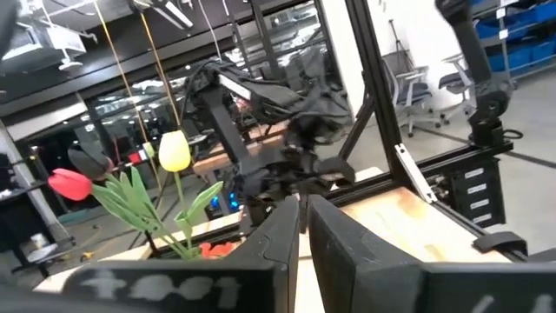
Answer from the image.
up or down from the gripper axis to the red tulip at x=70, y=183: down
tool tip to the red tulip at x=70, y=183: 36.2 cm
